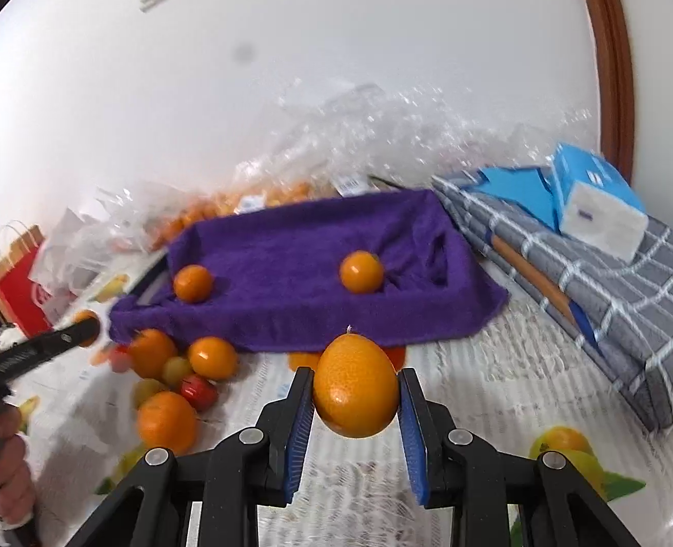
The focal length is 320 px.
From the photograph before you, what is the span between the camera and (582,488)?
0.043 m

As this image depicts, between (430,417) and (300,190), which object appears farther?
(300,190)

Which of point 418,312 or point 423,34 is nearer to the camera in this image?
point 418,312

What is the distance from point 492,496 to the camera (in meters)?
0.048

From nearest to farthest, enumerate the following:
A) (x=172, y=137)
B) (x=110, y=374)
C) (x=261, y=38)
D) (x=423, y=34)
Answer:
(x=110, y=374)
(x=423, y=34)
(x=261, y=38)
(x=172, y=137)

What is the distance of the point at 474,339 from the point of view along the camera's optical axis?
0.196 m

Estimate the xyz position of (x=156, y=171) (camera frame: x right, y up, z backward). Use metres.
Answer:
(-0.377, 0.219, -0.560)

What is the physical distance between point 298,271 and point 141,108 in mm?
531

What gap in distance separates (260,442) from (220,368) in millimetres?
145

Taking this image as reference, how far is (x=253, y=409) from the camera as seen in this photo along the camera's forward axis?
7.29 inches

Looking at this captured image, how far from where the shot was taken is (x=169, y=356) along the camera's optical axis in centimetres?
21.6

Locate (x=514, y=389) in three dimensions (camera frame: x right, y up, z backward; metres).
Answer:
(0.104, -0.067, -0.155)

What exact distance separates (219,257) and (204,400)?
229mm

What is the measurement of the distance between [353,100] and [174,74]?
349mm

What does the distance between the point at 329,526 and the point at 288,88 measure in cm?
56.0

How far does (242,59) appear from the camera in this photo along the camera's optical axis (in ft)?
1.439

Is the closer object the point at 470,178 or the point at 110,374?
the point at 110,374

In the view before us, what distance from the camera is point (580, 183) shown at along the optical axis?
203 millimetres

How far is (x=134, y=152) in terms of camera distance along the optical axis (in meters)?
0.540

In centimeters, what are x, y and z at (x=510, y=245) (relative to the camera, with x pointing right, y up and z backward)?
(13.8, 2.4, -22.5)

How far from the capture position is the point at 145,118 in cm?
50.0

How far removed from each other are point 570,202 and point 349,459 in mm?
267

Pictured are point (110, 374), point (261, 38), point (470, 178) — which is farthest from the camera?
point (261, 38)
